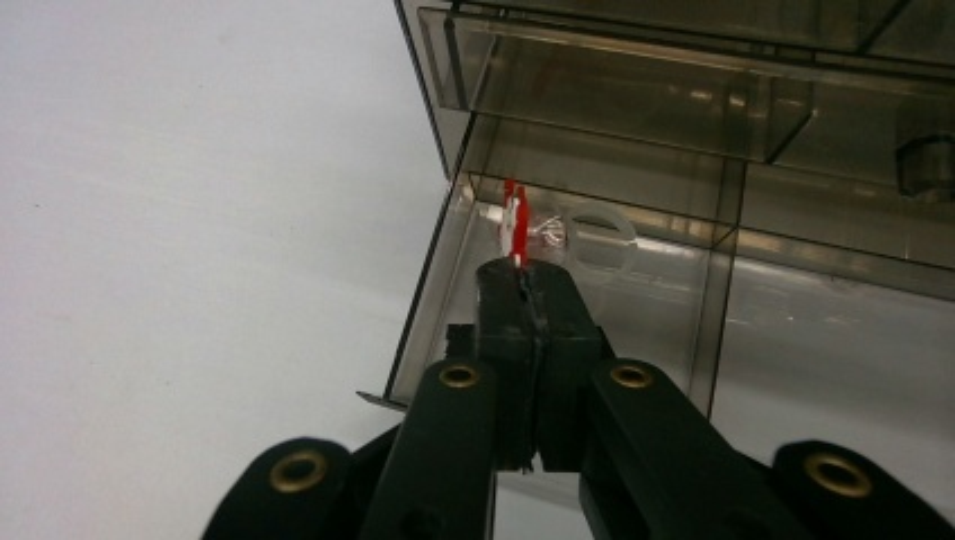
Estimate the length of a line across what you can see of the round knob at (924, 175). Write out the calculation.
Actual span ≈ 1.1 cm
Edge pixels: (924, 136), (924, 199)
Span in pixels = 199 − 136 = 63 px
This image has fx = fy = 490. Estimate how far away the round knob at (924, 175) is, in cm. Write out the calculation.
Depth = focal length × actual span ÷ span in pixels = 490 × 1.1 ÷ 63 = 8.6 cm
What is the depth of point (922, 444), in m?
0.121
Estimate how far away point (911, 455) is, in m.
0.121
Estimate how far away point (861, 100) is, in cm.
8.6
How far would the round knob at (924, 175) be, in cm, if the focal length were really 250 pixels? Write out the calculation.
Depth = focal length × actual span ÷ span in pixels = 250 × 1.1 ÷ 63 = 4.4 cm
